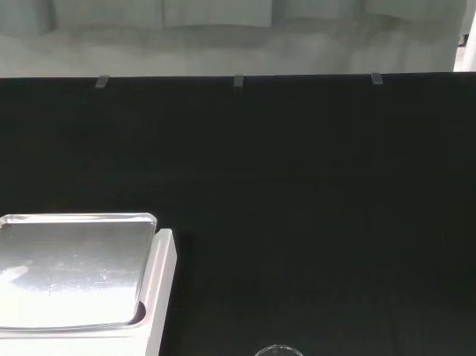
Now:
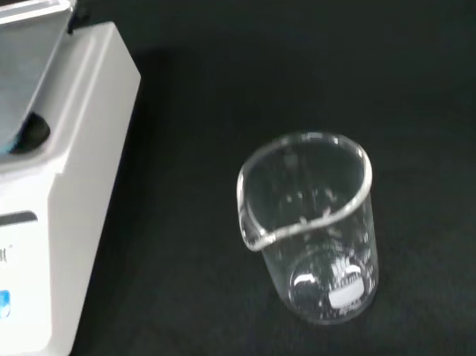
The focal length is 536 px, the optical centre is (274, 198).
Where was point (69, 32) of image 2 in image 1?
[150, 238]
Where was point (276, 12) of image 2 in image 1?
[263, 224]
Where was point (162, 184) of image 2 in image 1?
[190, 337]
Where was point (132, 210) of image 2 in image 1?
[172, 352]
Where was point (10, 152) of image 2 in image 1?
[127, 323]
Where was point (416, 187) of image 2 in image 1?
out of view
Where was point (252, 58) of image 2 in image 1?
[247, 257]
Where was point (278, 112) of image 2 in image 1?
[260, 300]
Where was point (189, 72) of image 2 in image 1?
[207, 258]
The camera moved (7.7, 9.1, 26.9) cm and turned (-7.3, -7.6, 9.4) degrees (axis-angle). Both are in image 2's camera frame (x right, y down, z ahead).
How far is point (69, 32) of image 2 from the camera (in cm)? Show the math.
Same point in image 1: (150, 238)
Lens distortion: small
With the camera's turn undone = (150, 238) rotated by (7.3, 7.6, -9.4) degrees = (226, 183)
Disparity in x = 226 − 69 = 157 px
Pixels from centre = 226 − 274 = -48 px
Depth = (focal length × move right − pixels from centre × move ahead) ÷ disparity = (536 × 7.7 − (-48) × 26.9) ÷ 157 = (4127.2 − (-1291.2)) ÷ 157 = 5418.4 ÷ 157 = 34.5 cm
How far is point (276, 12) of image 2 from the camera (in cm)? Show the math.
Same point in image 1: (263, 224)
Lens distortion: small
With the camera's turn undone = (263, 224) rotated by (7.3, 7.6, -9.4) degrees = (333, 151)
Disparity in y = 151 − 12 = 139 px
Pixels from centre = 151 − 198 = -47 px
Depth = (focal length × move down − pixels from centre × move ahead) ÷ disparity = (536 × 9.1 − (-47) × 26.9) ÷ 139 = (4877.6 − (-1264.3)) ÷ 139 = 6141.9 ÷ 139 = 44.2 cm
